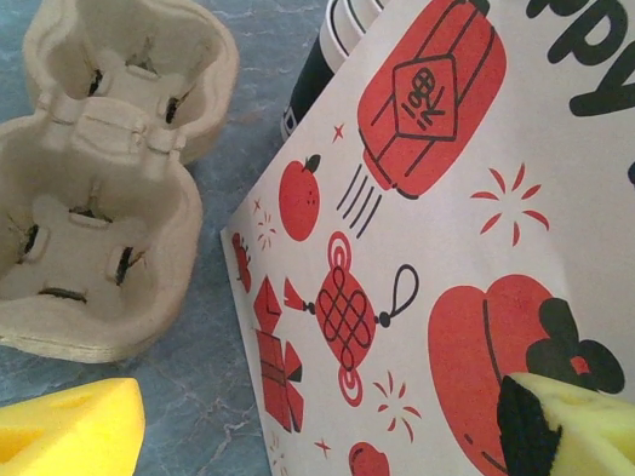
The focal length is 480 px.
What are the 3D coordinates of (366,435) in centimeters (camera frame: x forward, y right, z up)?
(17.8, 1.8, -7.3)

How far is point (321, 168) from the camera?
0.193 meters

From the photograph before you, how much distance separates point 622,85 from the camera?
92 mm

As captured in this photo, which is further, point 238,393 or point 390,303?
point 238,393

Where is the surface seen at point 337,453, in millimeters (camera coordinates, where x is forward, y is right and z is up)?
(196, 8, -88)

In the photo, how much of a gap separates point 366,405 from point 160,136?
168mm

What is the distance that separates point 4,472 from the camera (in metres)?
0.060

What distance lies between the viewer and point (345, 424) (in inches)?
7.43

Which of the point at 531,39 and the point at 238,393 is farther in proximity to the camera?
the point at 238,393

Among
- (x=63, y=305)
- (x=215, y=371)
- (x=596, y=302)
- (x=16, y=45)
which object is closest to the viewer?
(x=596, y=302)

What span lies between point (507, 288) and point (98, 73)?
0.268 m

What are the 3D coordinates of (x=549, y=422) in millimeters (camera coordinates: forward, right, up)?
(74, 36, -28)

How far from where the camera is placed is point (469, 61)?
128 mm

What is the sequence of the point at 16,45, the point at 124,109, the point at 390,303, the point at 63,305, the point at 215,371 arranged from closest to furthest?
the point at 390,303 → the point at 63,305 → the point at 124,109 → the point at 215,371 → the point at 16,45

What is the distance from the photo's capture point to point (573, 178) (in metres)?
0.105

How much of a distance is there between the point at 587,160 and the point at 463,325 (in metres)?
0.057

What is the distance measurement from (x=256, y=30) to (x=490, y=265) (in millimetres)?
342

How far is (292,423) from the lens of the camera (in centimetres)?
23.1

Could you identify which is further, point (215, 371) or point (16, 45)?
point (16, 45)

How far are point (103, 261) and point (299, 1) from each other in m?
0.319

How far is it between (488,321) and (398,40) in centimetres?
9.0

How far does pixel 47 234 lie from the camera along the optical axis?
236 millimetres

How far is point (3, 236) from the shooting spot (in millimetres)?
210
